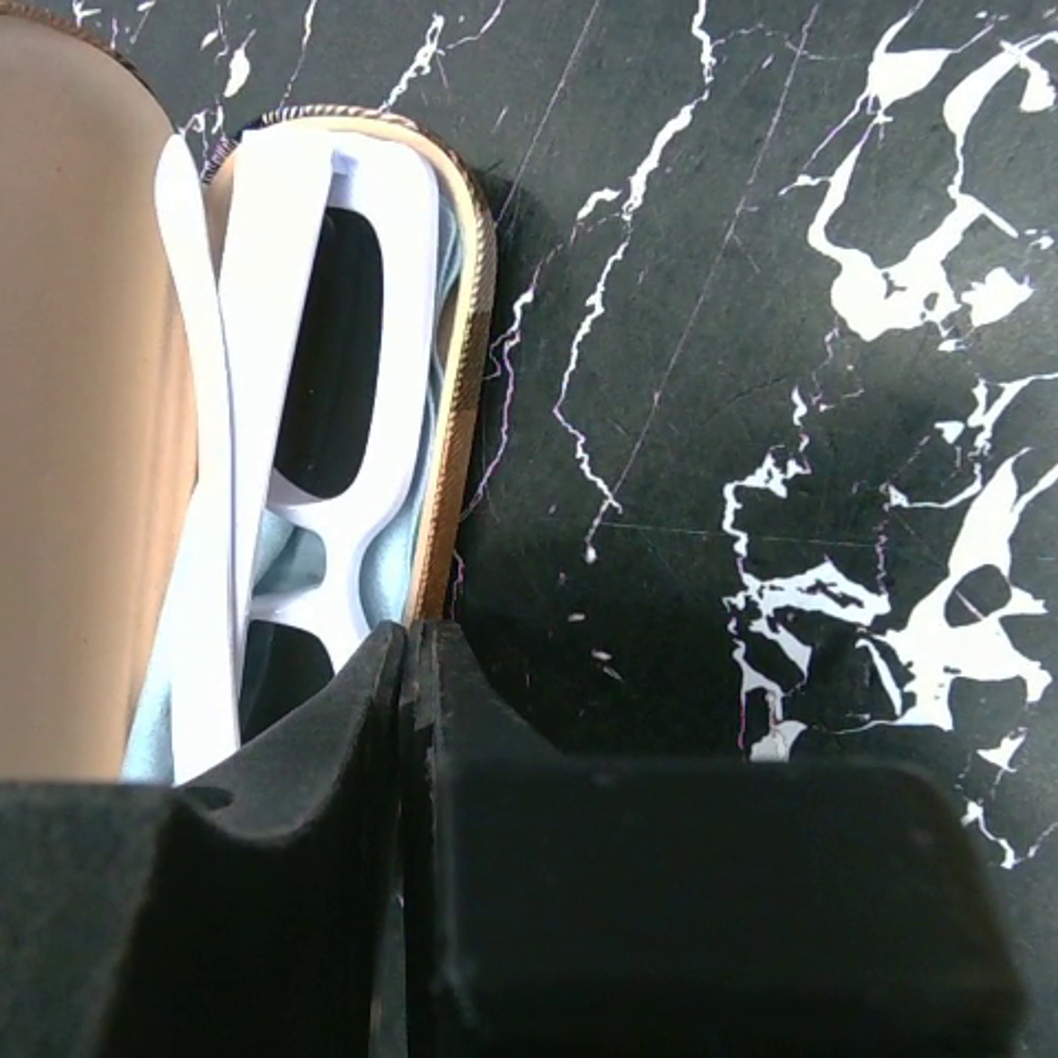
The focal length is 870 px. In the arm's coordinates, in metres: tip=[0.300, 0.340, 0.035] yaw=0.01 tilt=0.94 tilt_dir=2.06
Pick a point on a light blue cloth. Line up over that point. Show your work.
Light blue cloth: pixel (289, 560)
Spot straight below the gripper: (460, 619)
Error right in the picture ≈ -0.027 m
Error up in the picture ≈ 0.010 m
Picture right, in the arm's axes = (cos(yaw), sin(yaw)) = (cos(0.01), sin(0.01)) = (1.000, 0.010)
Picture up, in the arm's axes = (-sin(yaw), cos(yaw)) = (-0.010, 1.000)
Move = error right · picture right + error up · picture up = -0.027 · (1.000, 0.010) + 0.010 · (-0.010, 1.000) = (-0.027, 0.010) m
New position = tip + move = (0.300, 0.340) + (-0.027, 0.010) = (0.273, 0.350) m
Distance to move = √((-0.027)² + 0.010²) = 0.029 m
Lined up already (within 0.02 m)? 0.029 ≥ 0.02, so no
